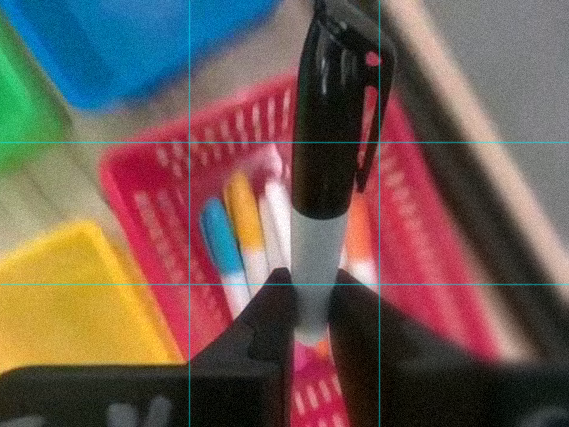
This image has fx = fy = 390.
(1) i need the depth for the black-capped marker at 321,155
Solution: Around 6.8cm.
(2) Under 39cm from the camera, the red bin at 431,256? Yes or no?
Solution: Yes.
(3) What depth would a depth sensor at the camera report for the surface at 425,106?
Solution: Around 19.0cm.
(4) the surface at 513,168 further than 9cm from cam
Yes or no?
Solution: Yes.
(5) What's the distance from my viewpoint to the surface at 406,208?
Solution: Around 16.7cm.
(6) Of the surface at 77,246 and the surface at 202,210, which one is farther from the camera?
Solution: The surface at 202,210.
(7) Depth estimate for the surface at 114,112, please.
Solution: Around 19.3cm.
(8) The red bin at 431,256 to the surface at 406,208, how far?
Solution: Around 2.3cm.
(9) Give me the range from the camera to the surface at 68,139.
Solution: Around 19.1cm.
